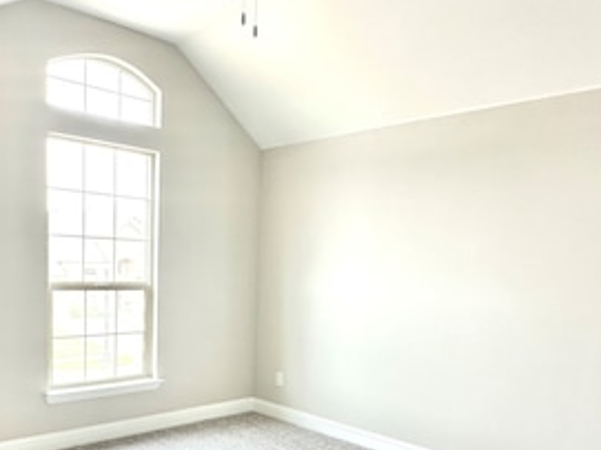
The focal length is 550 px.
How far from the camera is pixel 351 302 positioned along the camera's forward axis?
4313 millimetres

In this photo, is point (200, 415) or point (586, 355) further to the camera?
point (200, 415)

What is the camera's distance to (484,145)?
3768 millimetres

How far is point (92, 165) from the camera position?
397 centimetres

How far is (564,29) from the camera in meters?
3.18

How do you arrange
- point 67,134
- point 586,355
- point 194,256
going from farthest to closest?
point 194,256, point 67,134, point 586,355

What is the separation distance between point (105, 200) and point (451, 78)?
8.08 ft

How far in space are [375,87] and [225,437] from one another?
9.05 ft

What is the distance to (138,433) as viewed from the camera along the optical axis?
3.97 metres

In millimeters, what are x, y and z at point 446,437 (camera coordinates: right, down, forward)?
(970, 1465, 3658)

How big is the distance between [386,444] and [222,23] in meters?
3.22

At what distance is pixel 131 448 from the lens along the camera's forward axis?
11.9 ft

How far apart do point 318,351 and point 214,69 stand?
2384 mm

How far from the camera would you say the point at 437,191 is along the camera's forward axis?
13.0 ft

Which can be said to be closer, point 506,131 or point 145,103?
point 506,131

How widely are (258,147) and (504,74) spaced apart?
2182 millimetres

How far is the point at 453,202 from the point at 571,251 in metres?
0.80

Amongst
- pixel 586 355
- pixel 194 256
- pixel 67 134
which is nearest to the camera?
pixel 586 355

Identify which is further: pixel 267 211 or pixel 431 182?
pixel 267 211

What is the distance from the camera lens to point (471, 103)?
150 inches

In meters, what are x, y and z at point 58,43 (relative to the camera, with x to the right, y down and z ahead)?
(-1.64, -1.17, 3.78)

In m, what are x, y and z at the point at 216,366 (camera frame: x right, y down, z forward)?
(-0.76, 1.26, 4.60)

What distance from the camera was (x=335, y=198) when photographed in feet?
14.8
